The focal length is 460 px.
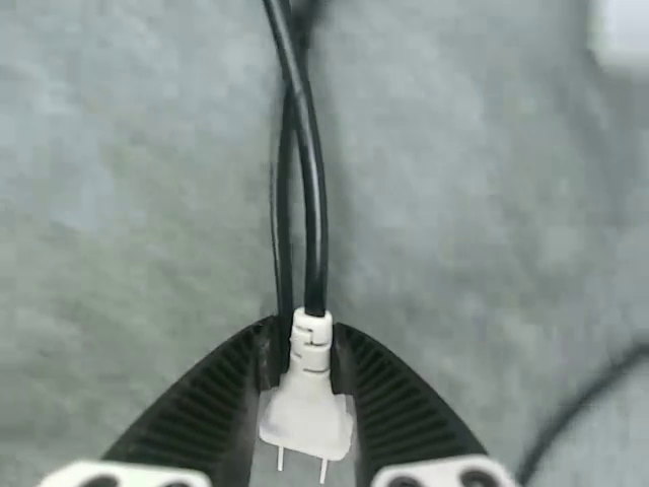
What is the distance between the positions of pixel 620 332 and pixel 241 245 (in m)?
0.125

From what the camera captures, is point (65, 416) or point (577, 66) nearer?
point (577, 66)

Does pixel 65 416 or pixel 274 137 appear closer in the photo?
pixel 274 137

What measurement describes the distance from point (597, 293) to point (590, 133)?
5.2 centimetres

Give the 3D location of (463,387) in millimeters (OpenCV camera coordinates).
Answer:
(42, 47, 150)

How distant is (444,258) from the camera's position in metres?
0.132

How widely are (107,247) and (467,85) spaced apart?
10.0cm

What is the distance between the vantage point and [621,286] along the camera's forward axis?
5.66 inches

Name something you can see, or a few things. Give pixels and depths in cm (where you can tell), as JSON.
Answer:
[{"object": "plug cord", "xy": [313, 202]}, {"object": "side cord", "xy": [281, 222]}, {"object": "held plug", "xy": [303, 410], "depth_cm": 12.6}]

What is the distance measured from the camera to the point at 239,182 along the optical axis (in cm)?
11.6

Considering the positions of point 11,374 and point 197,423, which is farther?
point 11,374

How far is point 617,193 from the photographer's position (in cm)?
13.1

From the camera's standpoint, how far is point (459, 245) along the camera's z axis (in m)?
0.131

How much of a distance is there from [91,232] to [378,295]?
79 mm

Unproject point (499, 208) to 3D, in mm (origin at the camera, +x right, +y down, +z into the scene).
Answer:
(46, -10, 128)

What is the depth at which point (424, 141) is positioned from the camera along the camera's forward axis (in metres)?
0.118

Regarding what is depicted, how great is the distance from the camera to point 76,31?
98 millimetres

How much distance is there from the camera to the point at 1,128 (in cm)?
10.2
